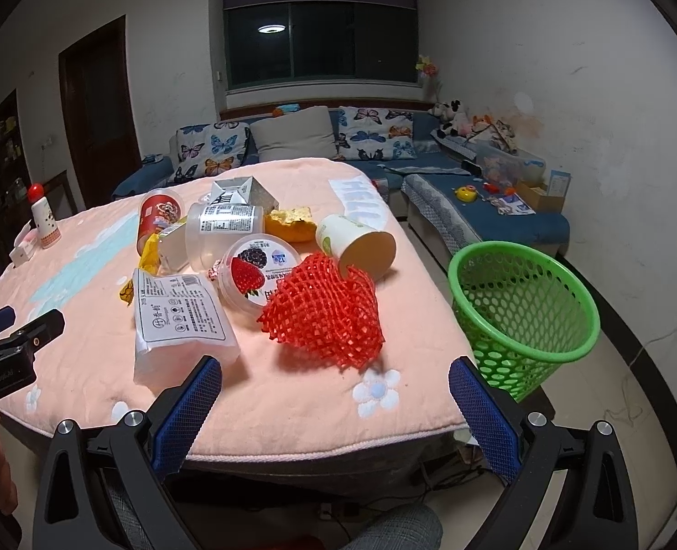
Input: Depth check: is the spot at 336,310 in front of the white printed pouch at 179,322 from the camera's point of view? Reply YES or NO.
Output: NO
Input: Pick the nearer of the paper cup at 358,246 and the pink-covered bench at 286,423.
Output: pink-covered bench
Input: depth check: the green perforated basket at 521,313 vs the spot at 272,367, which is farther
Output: green perforated basket at 521,313
